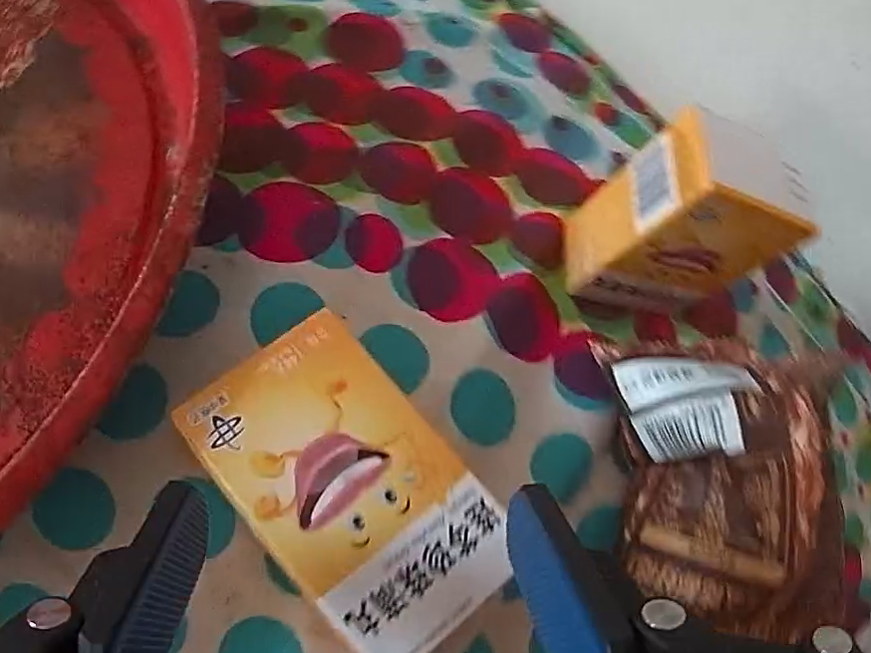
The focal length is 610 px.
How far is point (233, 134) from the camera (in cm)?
21.7
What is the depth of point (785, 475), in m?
0.14
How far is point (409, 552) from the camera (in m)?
0.17
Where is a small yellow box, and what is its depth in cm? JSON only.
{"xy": [706, 203], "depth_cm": 14.8}
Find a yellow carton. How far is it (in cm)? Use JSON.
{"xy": [352, 491], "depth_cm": 17.4}
